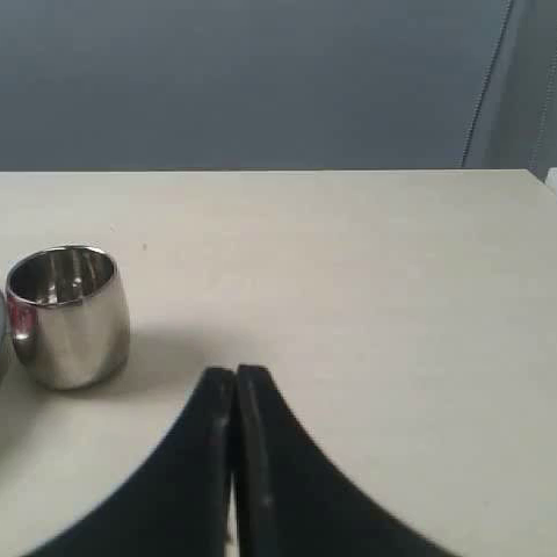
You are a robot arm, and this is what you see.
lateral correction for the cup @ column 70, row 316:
10 cm to the left
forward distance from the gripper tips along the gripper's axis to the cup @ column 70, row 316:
20 cm
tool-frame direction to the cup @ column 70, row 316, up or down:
down
